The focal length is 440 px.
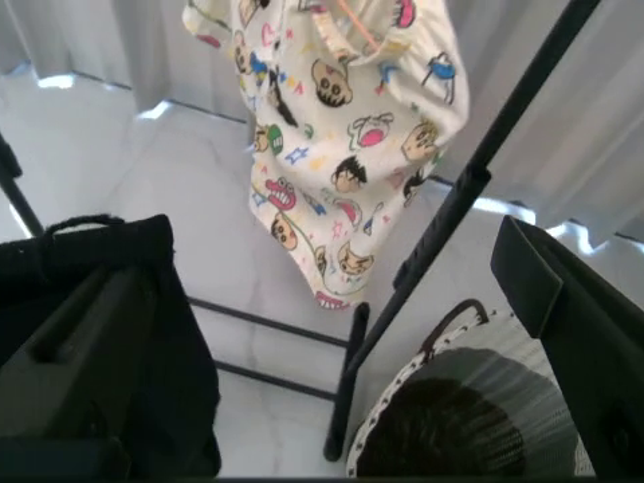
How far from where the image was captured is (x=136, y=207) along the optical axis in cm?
129.3

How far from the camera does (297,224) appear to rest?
0.620m

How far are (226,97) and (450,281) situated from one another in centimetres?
95.9

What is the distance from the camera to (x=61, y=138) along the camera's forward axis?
4.531 ft

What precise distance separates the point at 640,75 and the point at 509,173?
424mm

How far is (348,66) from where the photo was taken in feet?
1.355

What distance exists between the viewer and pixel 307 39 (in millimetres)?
418

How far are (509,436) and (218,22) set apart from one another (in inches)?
38.99

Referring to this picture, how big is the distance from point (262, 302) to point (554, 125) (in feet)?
3.103

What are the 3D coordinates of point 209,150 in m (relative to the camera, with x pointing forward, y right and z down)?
(1.460, -0.380, -0.307)

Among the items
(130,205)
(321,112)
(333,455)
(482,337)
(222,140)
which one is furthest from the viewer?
(222,140)

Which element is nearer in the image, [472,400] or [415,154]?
[415,154]

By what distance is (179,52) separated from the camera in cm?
138.8

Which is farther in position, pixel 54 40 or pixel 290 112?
pixel 54 40

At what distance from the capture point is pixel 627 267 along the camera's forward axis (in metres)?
1.463

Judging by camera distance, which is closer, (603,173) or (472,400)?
(472,400)

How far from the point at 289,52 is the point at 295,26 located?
1.06 inches

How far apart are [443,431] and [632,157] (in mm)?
935

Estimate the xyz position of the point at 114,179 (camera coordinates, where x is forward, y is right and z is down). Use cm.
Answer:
(133.6, -65.2, -19.6)

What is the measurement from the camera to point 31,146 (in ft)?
4.404

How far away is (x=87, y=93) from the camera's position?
1.509 meters

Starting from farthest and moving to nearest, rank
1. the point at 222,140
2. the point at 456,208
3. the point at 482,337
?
the point at 222,140 > the point at 482,337 > the point at 456,208

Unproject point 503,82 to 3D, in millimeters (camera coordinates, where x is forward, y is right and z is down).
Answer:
(1170, 480, -421)
